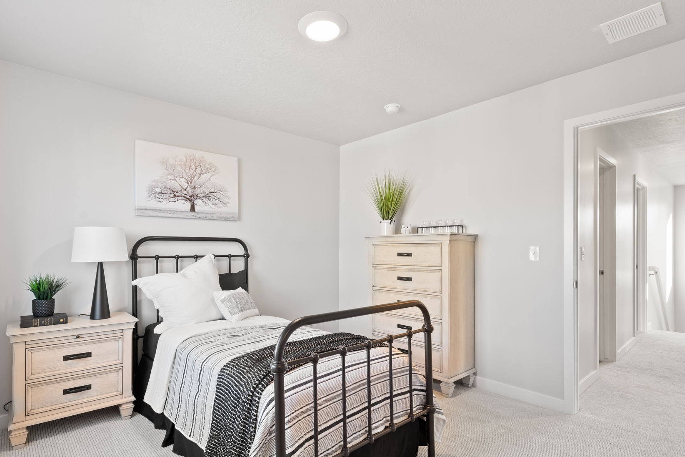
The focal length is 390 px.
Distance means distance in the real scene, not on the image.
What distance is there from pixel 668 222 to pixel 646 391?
4701mm

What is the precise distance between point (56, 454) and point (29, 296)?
1.11 metres

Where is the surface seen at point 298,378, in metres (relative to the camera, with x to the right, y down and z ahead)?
(-0.20, 0.69, 1.74)

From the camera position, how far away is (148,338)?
2.90 meters

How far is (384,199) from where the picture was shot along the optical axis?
4.07 meters

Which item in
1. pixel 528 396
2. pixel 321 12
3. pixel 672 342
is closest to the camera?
pixel 321 12

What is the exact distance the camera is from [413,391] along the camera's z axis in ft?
7.24

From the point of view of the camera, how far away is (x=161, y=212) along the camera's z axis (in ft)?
10.7

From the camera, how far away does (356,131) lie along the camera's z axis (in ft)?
14.2

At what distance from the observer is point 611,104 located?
2.89 m

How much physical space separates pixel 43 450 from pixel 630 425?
12.7 ft

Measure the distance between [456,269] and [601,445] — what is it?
1.48 metres

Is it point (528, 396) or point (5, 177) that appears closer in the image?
point (5, 177)

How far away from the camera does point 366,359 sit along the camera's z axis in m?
2.06

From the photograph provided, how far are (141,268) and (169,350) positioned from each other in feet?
3.22

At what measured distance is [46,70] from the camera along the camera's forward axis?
2.76 m

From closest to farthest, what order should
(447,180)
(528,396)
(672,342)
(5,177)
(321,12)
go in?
(321,12)
(5,177)
(528,396)
(447,180)
(672,342)

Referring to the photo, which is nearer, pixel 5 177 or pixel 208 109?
pixel 5 177

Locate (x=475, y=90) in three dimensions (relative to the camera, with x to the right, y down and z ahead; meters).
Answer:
(1.07, -1.12, 3.31)

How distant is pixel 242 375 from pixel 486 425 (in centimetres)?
184

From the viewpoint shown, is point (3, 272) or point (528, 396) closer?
point (3, 272)

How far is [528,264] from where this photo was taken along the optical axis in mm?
3257

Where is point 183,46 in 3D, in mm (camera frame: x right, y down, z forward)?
(-1024, -1156, 2500)
